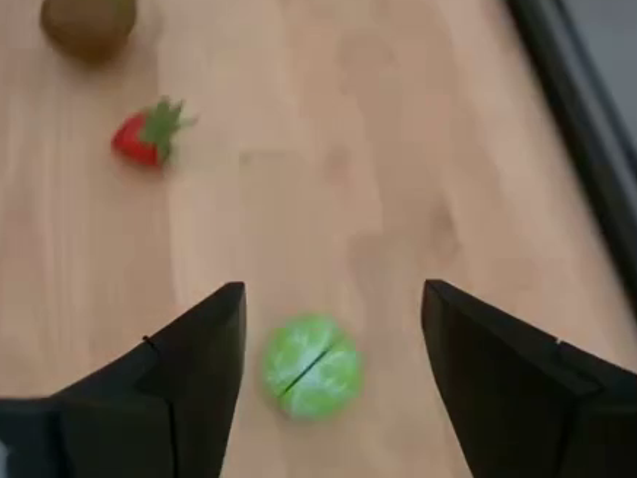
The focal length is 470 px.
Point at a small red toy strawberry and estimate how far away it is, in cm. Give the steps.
Location: (142, 142)
Endpoints: (132, 160), (170, 101)
Size in pixels = sqrt((170 - 132)^2 + (160 - 101)^2) = 70 px
Real size ≈ 4.2 cm
Distance = focal length * real size / size in pixels = 470 * 4.2 / 70 = 28.2 cm
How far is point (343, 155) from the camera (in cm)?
32.8
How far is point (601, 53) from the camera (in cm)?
151.8
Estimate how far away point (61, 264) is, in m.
0.267
